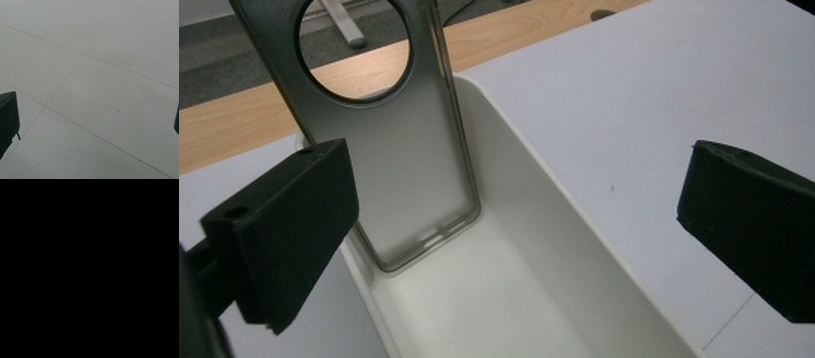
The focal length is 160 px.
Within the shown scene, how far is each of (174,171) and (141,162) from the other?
2.9cm

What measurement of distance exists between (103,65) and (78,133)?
96 millimetres

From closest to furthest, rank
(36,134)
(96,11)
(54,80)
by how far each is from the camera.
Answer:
(36,134), (54,80), (96,11)

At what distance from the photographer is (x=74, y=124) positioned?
0.612 feet

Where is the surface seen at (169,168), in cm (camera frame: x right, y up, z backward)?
(7.5, -7.4, -15.5)

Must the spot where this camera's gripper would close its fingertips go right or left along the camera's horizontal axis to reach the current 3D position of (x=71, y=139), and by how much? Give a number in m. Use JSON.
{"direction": "left", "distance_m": 0.023}

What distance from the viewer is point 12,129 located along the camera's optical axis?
85mm

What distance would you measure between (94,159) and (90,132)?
28 mm

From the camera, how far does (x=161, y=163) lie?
0.158 meters

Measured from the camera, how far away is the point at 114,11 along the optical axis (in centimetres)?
27.1

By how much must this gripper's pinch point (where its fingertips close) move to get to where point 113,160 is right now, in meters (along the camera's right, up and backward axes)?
(0.021, -0.064, -0.051)

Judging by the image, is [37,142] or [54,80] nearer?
[37,142]

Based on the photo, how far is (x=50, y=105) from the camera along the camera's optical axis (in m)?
0.202

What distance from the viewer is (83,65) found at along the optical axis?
0.736 feet

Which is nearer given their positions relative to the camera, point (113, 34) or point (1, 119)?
point (1, 119)

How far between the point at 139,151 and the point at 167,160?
0.026 m

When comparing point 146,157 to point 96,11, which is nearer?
point 146,157

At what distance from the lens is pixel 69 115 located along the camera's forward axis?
0.192 m

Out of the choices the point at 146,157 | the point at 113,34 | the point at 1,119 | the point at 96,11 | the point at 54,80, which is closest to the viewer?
the point at 1,119

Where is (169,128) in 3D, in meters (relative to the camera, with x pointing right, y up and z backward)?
(0.083, -0.040, -0.172)

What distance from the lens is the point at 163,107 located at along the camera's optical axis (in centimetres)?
18.4

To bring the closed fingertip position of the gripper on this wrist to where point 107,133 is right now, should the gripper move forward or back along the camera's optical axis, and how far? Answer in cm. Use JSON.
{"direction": "forward", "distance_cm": 6.5}

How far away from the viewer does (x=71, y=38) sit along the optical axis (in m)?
0.253

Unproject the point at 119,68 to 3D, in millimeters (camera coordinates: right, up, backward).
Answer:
(38, 28, -216)

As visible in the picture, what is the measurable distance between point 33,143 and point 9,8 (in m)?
0.282

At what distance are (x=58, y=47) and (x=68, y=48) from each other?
0.67 inches

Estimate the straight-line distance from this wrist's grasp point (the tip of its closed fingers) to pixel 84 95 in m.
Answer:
0.090
